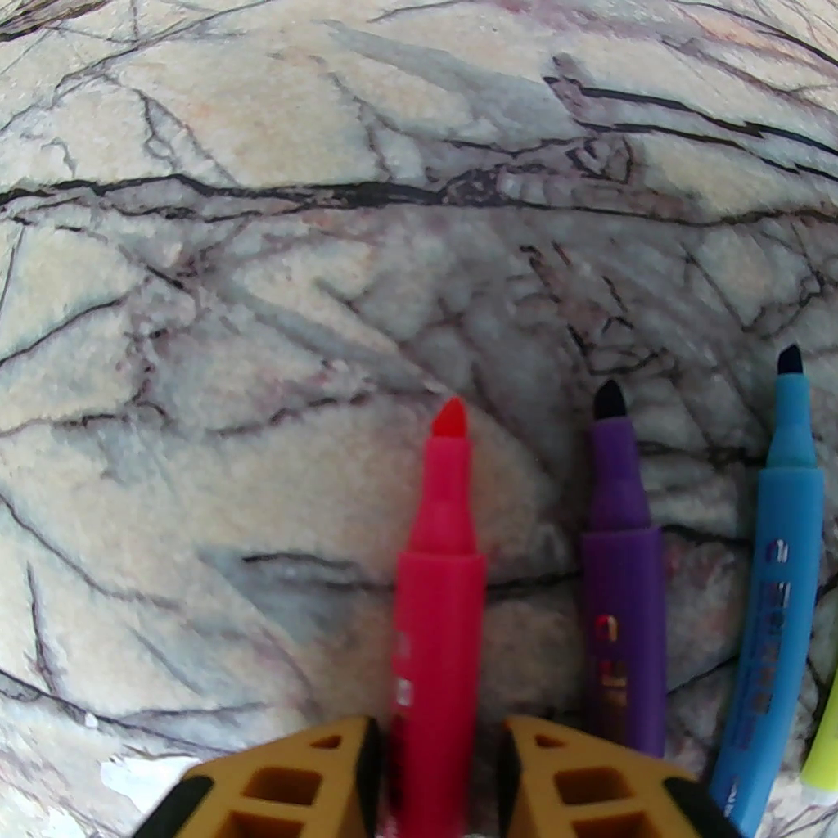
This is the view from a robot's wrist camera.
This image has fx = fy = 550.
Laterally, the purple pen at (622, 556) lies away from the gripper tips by 3 cm to the right.
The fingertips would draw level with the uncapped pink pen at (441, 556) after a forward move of 1 cm.
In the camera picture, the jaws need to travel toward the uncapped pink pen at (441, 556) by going up.
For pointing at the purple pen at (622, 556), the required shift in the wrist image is up.
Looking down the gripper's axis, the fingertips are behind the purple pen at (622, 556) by 1 cm.
